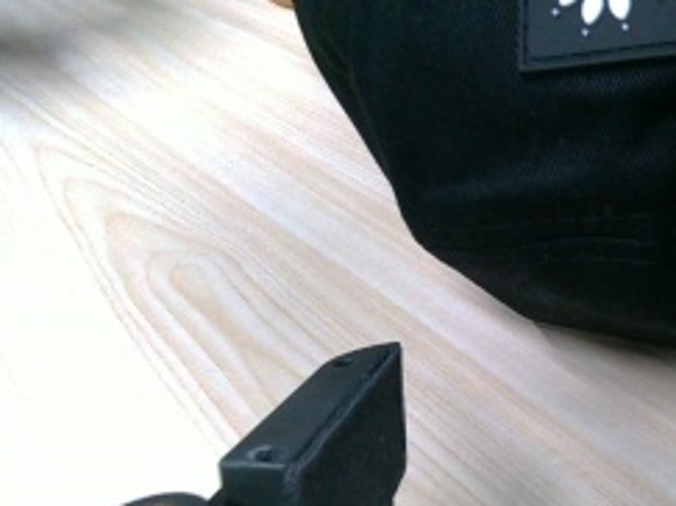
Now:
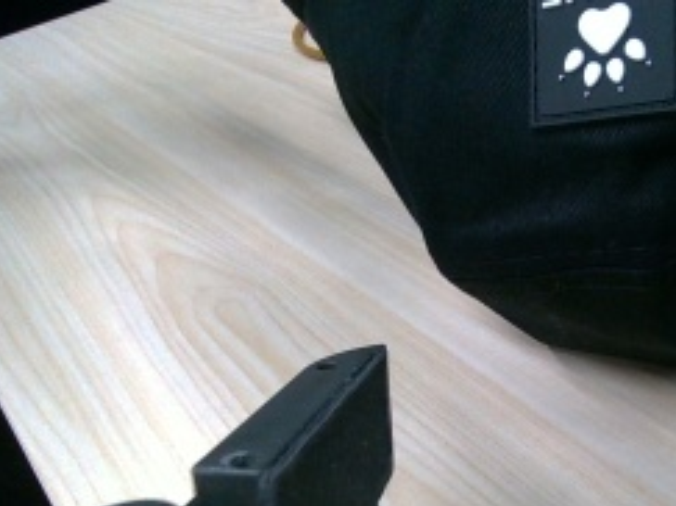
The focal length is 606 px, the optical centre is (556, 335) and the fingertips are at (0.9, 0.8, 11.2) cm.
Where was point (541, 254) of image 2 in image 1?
[528, 220]
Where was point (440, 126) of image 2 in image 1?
[412, 69]
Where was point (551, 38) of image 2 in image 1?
out of view
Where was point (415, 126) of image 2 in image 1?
[387, 70]
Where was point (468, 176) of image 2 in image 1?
[445, 129]
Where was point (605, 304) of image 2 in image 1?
[599, 278]
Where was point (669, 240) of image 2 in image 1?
[673, 207]
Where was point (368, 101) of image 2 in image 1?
[332, 40]
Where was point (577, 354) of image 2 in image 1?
[566, 331]
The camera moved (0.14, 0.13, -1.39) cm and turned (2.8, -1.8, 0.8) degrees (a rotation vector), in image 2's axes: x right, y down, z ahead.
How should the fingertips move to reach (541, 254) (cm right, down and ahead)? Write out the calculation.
Match in image 1: (528, 220)
Lens distortion: small
With the camera's turn undone = (528, 220) rotated by (-2.8, 1.8, -0.8) degrees = (546, 251)
Parallax in x = 546 − 541 = 5 px, too small to triangulate
Depth by eye ≈ 13.1 cm
Right of the camera = (x − centre x) × depth ÷ focal length = (541 − 556) × 13.1 ÷ 606 = -0.3 cm
Down from the camera = (y − centre y) × depth ÷ focal length = (254 − 335) × 13.1 ÷ 606 = -1.8 cm
From the fingertips = (right, down, depth) − fingertips = (-0.3, -1.8, 13.1) − (0.9, 0.8, 11.2) = (-1.2, -2.6, 1.9) cm
Between the fingers? no
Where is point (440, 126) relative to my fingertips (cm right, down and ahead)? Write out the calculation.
Match in image 1: (412, 69)
Lens distortion: small
With the camera's turn undone = (412, 69) rotated by (-2.8, 1.8, -0.8) degrees = (431, 107)
Parallax in y = 107 − 126 = -19 px
Pixels from centre = 107 − 335 = -228 px
Depth = (focal length × move down − pixels from centre × move ahead) ÷ parallax = (606 × 0.13 − (-228) × (-1.39)) ÷ (-19) = (78.78 − 316.92) ÷ (-19) = -238.14 ÷ (-19) = 12.5 cm
Right of the camera = (x − centre x) × depth ÷ focal length = (440 − 556) × 12.5 ÷ 606 = -2.4 cm
Down from the camera = (y − centre y) × depth ÷ focal length = (126 − 335) × 12.5 ÷ 606 = -4.3 cm
From the fingertips = (right, down, depth) − fingertips = (-2.4, -4.3, 12.5) − (0.9, 0.8, 11.2) = (-3.3, -5.1, 1.3) cm
Between the fingers? no
